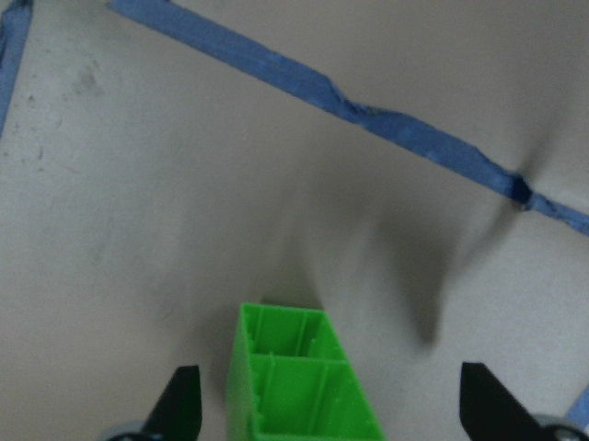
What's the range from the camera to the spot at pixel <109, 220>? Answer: Its depth is about 15.6 cm.
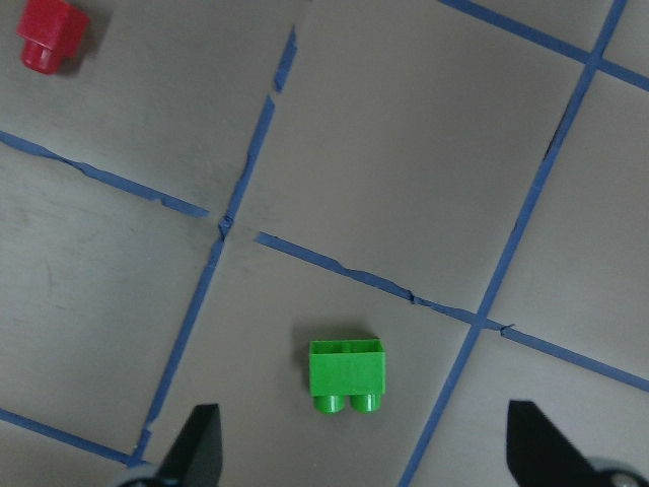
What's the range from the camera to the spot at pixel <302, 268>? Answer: Its depth is about 41.0 cm.
